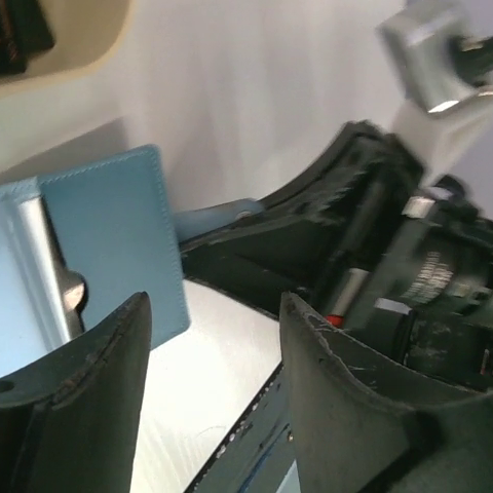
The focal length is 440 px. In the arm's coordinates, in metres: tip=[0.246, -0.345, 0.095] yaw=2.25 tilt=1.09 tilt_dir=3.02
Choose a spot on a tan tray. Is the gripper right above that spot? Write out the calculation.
Tan tray: at (87, 21)
Spot straight below the gripper: (78, 268)
Offset right in the image ≈ -0.002 m
Offset up in the image ≈ 0.096 m
Image right, in the arm's axes = (cos(yaw), sin(yaw)) = (cos(2.25), sin(2.25)) = (-0.628, 0.778)
Image up, in the arm's axes = (-sin(yaw), cos(yaw)) = (-0.778, -0.628)
Move = offset right × image right + offset up × image up = -0.002 × (-0.628, 0.778) + 0.096 × (-0.778, -0.628) = (-0.073, -0.062) m
Target = tip + move = (0.246, -0.345) + (-0.073, -0.062) = (0.173, -0.407) m
Distance to move = √((-0.073)² + (-0.062)²) = 0.096 m
Lined up (within 0.02 m)? 0.096 ≥ 0.02, so no
